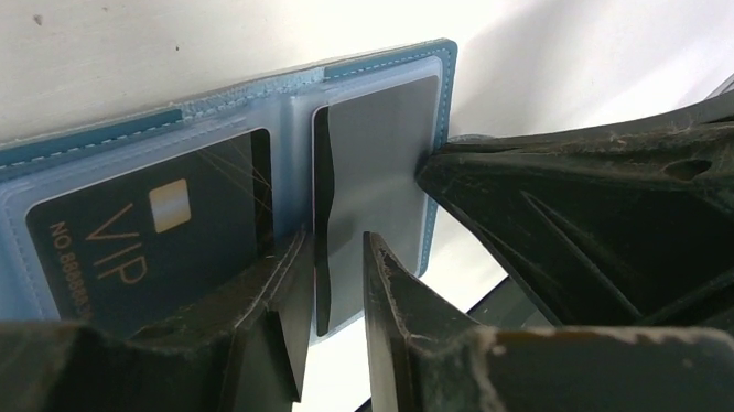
L/R offset from the jaws to the black VIP card seen at (130,226) (centimeters; count left as positive):
+4.3
fingertips to the card holder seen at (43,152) (centimeters):
8.3
distance from fingertips to the grey card seen at (385,160) (centimeters):
3.0
